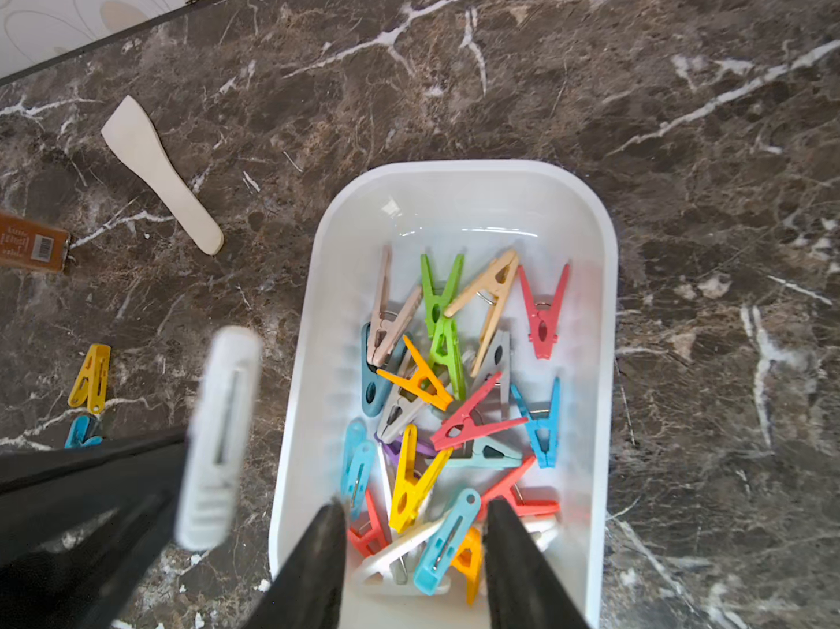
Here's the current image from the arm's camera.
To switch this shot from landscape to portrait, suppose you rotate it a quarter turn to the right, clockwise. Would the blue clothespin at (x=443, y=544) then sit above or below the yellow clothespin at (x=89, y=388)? below
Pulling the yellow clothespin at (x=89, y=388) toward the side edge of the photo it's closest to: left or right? left
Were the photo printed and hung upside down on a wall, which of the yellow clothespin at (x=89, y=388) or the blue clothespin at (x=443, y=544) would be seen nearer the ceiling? the blue clothespin
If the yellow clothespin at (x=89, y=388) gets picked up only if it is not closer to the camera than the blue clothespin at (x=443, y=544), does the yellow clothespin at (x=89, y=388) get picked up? yes
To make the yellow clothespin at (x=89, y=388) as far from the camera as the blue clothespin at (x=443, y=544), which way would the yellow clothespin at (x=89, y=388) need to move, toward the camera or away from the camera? toward the camera
